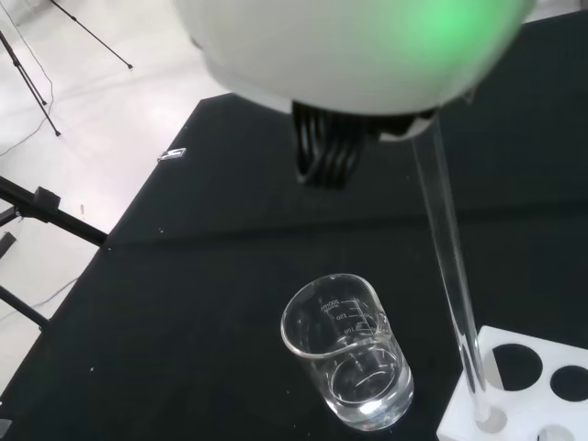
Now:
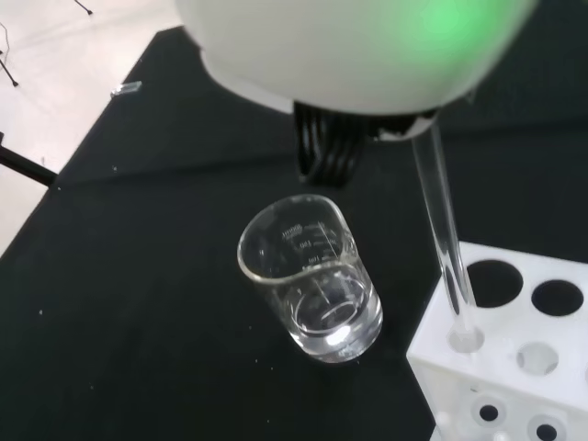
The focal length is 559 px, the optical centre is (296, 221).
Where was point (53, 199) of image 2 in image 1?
[104, 259]
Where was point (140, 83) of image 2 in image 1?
[184, 149]
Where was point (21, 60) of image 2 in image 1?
[64, 110]
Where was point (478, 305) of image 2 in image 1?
[504, 388]
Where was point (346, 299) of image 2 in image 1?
[379, 368]
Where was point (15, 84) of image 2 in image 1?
[57, 134]
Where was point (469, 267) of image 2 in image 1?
[494, 349]
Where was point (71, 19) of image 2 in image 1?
[112, 72]
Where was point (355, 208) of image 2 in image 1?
[386, 278]
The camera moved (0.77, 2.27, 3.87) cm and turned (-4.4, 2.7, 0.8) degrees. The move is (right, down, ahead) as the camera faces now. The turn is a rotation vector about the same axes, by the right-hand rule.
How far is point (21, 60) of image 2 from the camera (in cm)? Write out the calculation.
In image 1: (64, 110)
Lens distortion: small
Without the rotation = (64, 110) rotated by (4.4, -2.7, -0.8) degrees = (26, 65)
Shift in x = 26 - 21 = 5 px, too small to triangulate
Depth ≈ 320.3 cm
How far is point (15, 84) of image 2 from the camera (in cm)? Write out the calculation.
In image 1: (57, 134)
Lens distortion: small
Without the rotation = (57, 134) rotated by (4.4, -2.7, -0.8) degrees = (20, 91)
Shift in y = 91 - 84 = 7 px, too small to triangulate
Depth ≈ 301.0 cm
